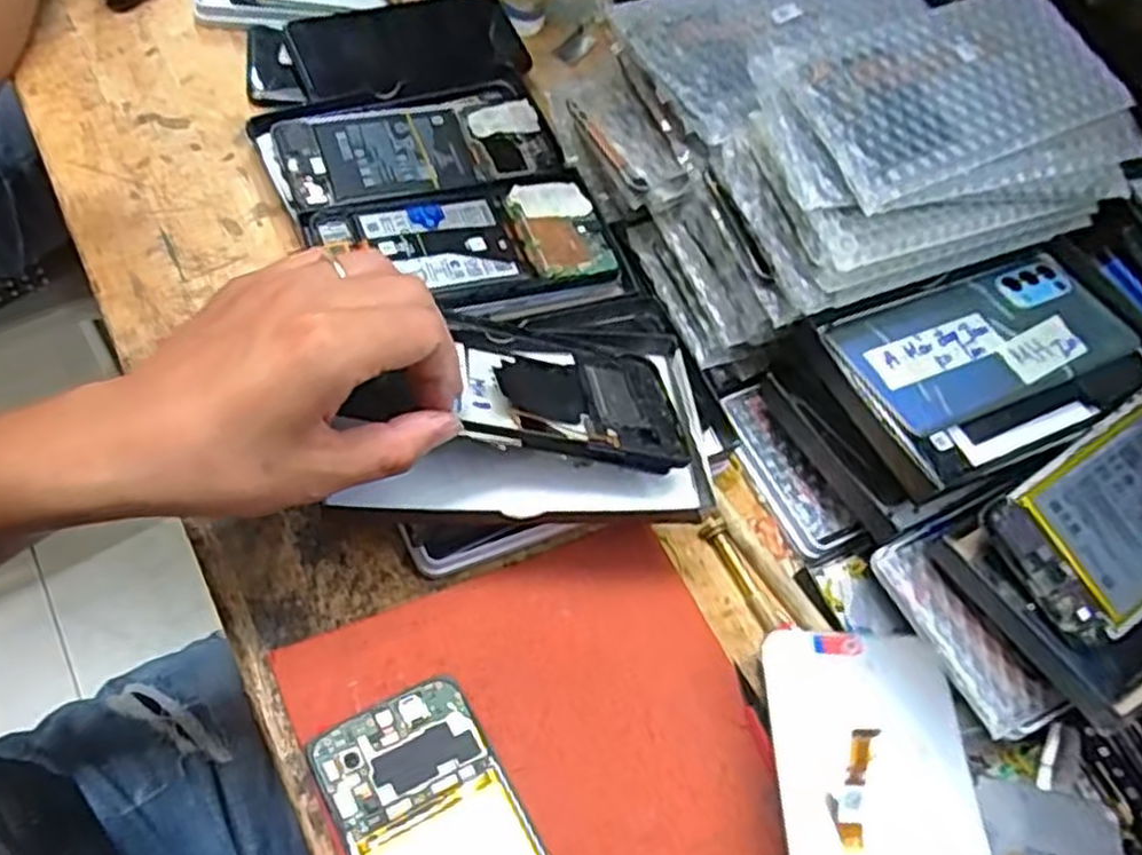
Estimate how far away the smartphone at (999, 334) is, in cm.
42.5
